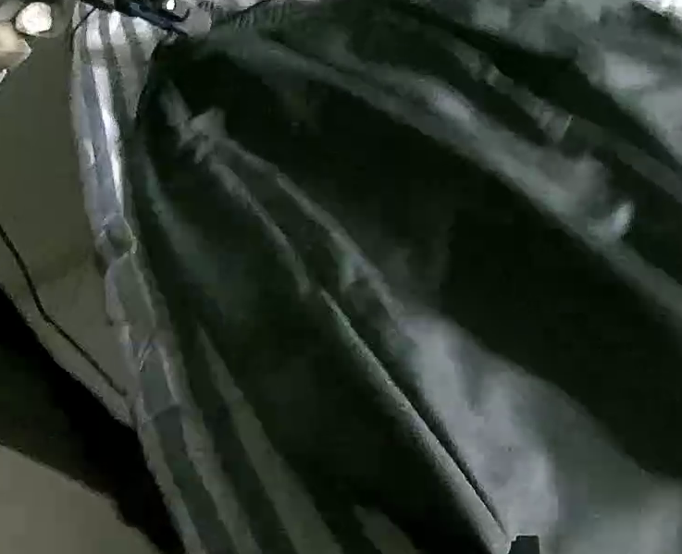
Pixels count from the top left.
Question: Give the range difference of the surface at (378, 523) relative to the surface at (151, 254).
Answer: -86 millimeters

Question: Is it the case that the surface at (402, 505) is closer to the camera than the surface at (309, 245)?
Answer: yes

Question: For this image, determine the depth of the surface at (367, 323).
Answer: 165 millimeters

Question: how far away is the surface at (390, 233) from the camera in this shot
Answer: 203 millimeters

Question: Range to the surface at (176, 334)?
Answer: 191 millimeters

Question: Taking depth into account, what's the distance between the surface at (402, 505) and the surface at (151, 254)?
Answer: 142 millimeters

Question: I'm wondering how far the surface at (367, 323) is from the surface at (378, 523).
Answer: 57 millimeters

